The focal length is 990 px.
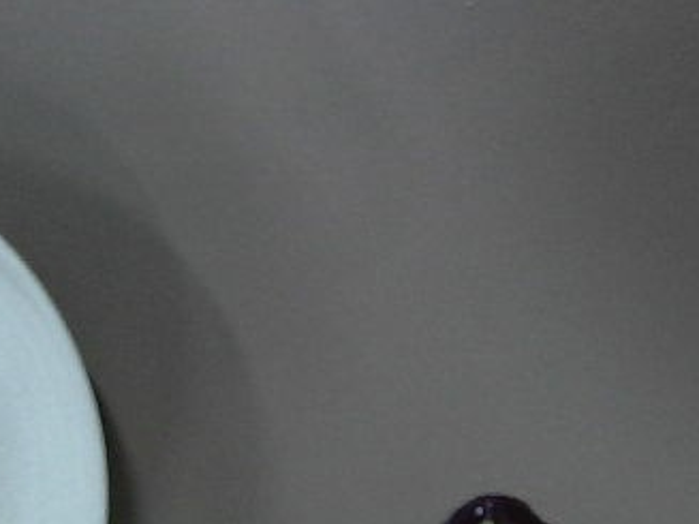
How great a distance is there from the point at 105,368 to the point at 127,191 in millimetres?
54

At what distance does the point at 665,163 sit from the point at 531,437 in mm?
90

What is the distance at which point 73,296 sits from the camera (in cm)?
29.6

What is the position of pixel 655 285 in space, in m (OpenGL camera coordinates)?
(0.089, -0.007, -0.294)

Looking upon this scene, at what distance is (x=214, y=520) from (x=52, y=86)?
139 mm

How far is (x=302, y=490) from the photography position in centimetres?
29.6

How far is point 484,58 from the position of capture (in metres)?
0.29

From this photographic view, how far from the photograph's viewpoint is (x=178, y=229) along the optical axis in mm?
295

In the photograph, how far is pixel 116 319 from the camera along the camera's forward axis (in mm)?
296

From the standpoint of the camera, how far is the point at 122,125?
0.29 m

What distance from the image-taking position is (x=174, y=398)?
0.30 meters

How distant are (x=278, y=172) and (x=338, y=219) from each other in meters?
0.02

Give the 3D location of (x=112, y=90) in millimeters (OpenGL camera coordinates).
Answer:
(-72, 52, -295)

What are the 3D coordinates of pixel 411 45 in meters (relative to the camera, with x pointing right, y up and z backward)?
(0.019, 0.065, -0.294)

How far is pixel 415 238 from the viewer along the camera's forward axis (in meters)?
0.29

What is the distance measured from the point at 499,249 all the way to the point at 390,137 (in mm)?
46

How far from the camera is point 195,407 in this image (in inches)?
11.65

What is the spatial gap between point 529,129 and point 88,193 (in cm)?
13.3
